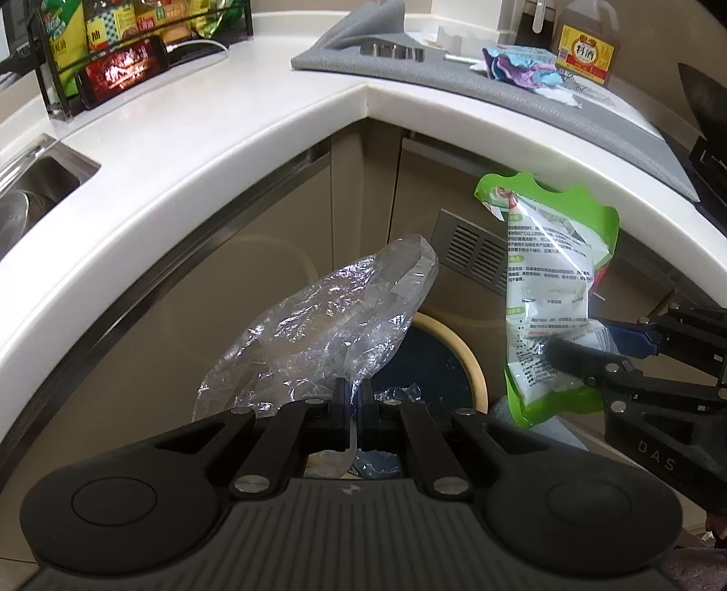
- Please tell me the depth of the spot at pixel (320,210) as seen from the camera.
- 36.4 centimetres
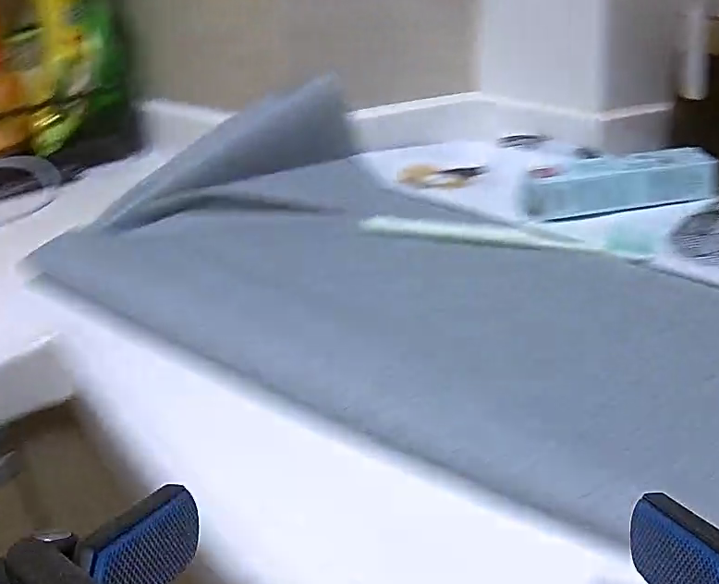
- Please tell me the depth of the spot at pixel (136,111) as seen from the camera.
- 74.9 centimetres
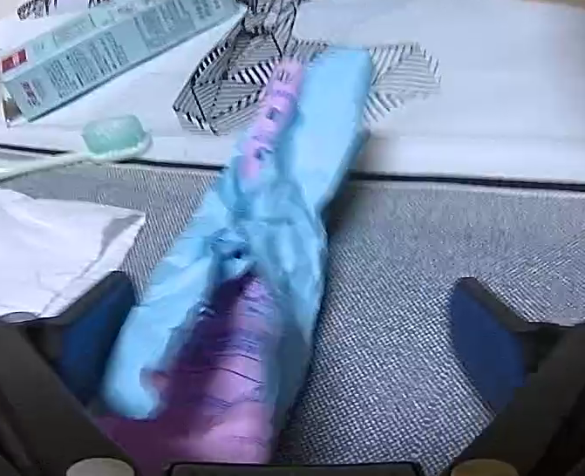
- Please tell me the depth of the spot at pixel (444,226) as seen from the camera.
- 19.2 centimetres
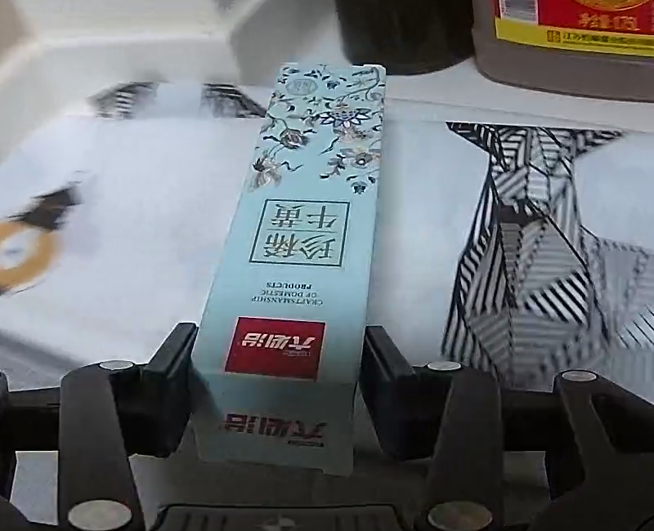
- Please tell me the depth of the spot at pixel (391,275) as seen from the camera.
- 20.9 centimetres
